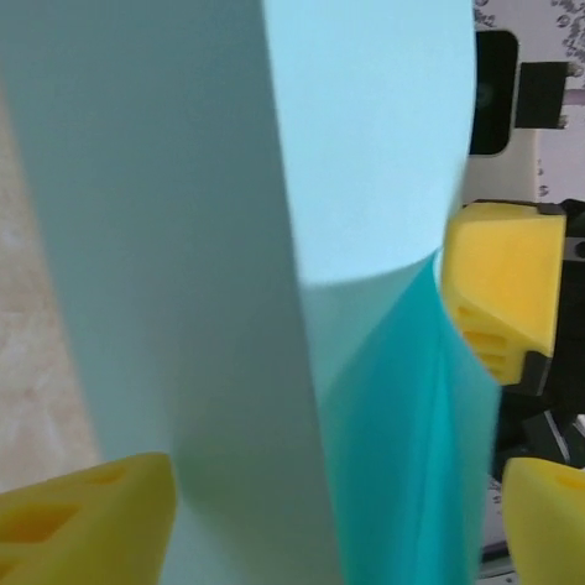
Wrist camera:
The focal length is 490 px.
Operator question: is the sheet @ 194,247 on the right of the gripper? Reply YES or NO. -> NO.
